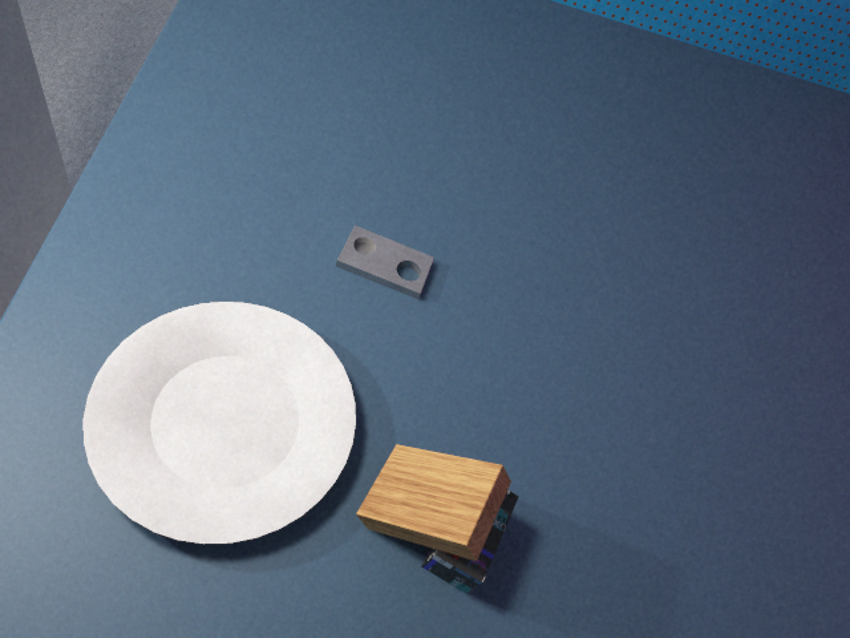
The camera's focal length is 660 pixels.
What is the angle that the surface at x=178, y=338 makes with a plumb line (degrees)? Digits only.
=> 73
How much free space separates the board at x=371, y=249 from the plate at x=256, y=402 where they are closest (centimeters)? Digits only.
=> 6.6
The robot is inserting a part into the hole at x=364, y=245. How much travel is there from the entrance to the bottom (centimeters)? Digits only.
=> 0.7
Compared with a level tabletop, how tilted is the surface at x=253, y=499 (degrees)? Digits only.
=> 23
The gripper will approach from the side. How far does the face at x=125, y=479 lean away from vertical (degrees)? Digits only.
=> 73
